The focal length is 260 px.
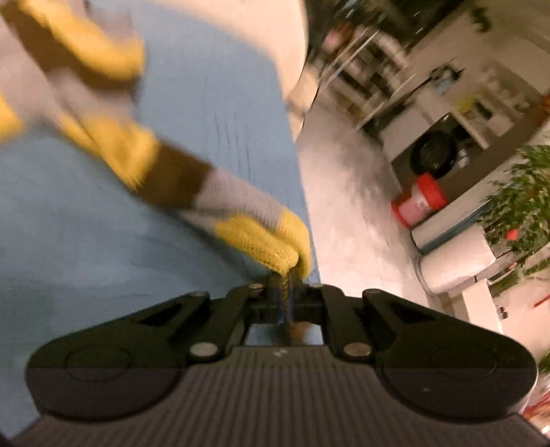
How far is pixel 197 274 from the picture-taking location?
183 mm

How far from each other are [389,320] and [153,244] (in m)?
0.16

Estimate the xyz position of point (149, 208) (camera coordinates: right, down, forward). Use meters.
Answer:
(-0.097, -0.011, 0.185)

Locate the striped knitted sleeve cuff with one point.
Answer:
(273,240)

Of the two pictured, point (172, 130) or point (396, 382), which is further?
point (172, 130)

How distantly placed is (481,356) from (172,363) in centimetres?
7.5

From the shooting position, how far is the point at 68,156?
158 millimetres

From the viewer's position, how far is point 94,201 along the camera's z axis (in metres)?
0.16

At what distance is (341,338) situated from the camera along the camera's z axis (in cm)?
6.3

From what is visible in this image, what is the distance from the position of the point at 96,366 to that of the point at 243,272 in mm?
165

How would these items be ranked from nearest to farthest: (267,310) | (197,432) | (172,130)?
(197,432)
(267,310)
(172,130)

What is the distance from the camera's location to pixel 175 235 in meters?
0.19

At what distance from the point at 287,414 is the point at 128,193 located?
191 millimetres

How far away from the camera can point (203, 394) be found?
4.4cm

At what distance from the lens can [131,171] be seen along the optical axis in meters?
0.18

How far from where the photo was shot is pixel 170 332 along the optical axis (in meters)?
0.06

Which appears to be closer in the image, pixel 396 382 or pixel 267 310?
pixel 396 382

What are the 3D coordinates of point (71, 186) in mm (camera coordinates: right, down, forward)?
(-152, -27, 150)
